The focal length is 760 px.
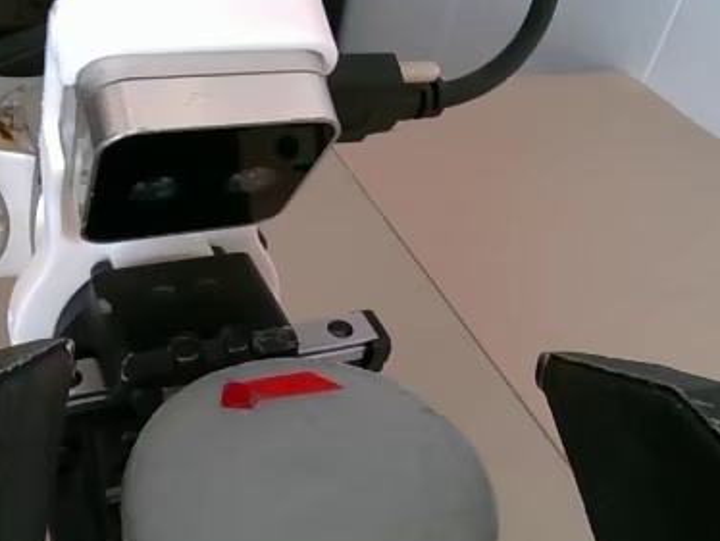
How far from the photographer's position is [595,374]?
95 millimetres

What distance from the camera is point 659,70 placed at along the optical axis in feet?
2.82

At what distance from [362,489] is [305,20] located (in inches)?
2.84

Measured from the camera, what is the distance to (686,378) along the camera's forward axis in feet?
0.28

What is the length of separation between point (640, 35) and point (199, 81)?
33.75 inches

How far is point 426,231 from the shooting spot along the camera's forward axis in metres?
0.56

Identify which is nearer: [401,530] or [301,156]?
[401,530]

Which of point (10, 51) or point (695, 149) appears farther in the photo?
point (695, 149)

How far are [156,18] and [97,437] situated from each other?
2.75 inches

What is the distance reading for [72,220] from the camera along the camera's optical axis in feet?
0.46

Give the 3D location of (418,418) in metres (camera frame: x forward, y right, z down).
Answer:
(0.108, 0.008, 0.021)

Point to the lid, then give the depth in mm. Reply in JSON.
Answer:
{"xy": [308, 503], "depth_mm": 92}

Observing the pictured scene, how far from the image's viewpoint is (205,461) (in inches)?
3.78

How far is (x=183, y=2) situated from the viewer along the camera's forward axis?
0.12 m

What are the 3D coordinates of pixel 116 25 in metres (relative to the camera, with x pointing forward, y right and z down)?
(0.108, -0.035, -0.036)

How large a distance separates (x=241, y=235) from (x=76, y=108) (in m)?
0.06

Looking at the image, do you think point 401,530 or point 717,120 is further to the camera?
point 717,120

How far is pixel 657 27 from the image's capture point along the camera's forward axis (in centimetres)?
85.6
